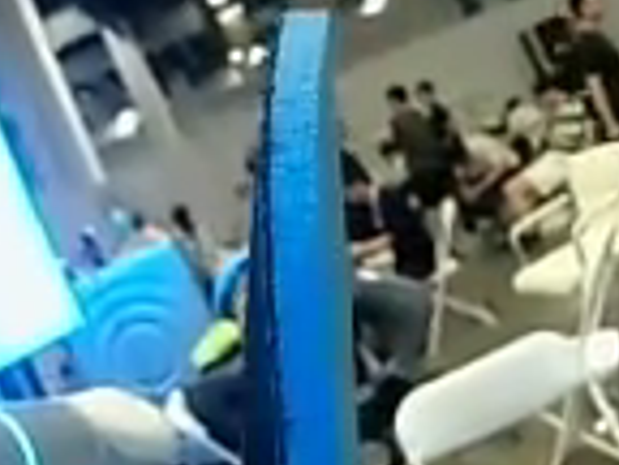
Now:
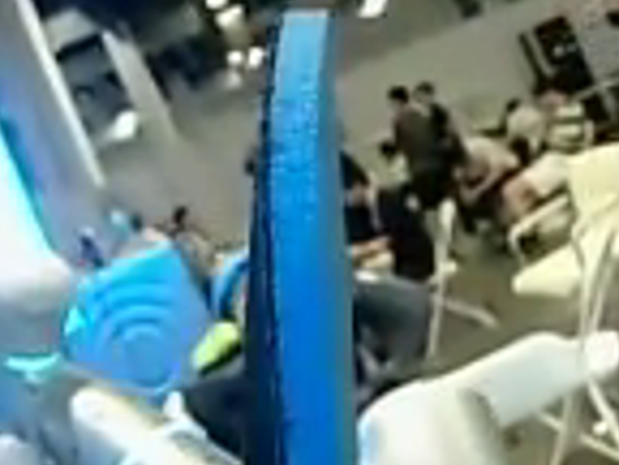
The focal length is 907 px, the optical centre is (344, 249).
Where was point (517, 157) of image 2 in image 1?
[518, 155]
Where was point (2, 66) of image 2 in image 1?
[3, 64]
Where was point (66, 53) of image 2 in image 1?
[67, 51]
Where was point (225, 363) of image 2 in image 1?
[226, 362]
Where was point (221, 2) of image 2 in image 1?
[222, 0]
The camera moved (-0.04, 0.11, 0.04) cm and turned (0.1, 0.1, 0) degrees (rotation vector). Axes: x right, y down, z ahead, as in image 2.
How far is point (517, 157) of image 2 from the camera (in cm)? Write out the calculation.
Match in image 1: (518, 155)
Lens distortion: small
With the camera's turn undone = (518, 155) rotated by (-0.1, -0.1, 0) degrees = (516, 157)
Shift in x = 516 - 517 = -1 px, too small to triangulate
Depth by eye ≈ 655.4 cm
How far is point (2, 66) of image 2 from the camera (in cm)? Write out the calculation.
Match in image 1: (3, 64)
Lens distortion: too large to triangulate
Depth by eye ≈ 589.9 cm
